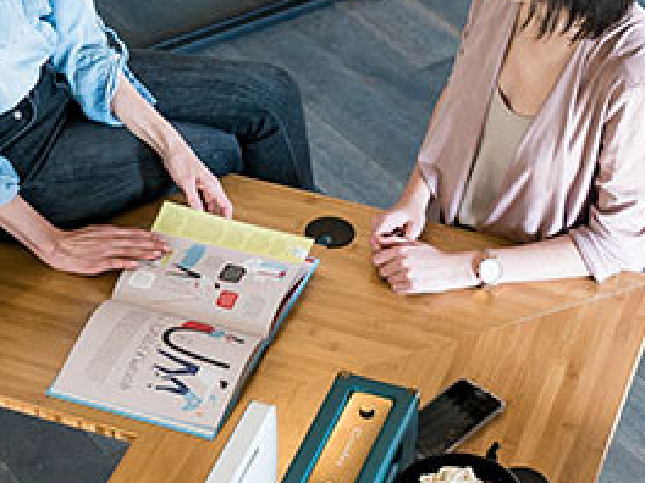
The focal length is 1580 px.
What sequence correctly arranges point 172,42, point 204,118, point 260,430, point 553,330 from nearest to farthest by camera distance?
point 260,430 < point 553,330 < point 204,118 < point 172,42

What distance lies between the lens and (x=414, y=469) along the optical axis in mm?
2157

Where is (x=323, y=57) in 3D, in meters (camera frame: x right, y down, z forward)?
(0.00, -0.56, 4.77)

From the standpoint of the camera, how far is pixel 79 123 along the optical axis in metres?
2.82

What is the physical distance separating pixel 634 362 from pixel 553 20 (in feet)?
1.88

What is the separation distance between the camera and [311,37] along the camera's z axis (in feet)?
16.0

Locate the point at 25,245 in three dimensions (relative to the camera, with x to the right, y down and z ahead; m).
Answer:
(-0.49, 0.01, 2.60)

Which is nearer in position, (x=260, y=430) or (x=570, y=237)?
(x=260, y=430)

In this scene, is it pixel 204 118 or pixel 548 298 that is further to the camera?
pixel 204 118

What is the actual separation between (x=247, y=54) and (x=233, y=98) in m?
1.81

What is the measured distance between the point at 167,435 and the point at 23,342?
13.0 inches

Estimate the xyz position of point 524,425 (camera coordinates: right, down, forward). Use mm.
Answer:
(293, 269, 2314)

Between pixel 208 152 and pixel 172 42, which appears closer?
pixel 208 152

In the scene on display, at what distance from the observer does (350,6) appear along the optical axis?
502cm

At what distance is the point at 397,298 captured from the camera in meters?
2.53

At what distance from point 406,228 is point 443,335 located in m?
0.24

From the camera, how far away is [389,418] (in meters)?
2.11

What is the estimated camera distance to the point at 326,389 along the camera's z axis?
2353 millimetres

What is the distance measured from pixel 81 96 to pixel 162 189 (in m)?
0.22

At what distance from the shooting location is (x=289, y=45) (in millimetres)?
4832

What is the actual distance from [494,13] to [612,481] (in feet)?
4.07

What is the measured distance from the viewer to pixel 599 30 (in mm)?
2545

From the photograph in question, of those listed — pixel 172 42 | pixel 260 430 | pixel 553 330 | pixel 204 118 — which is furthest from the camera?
pixel 172 42
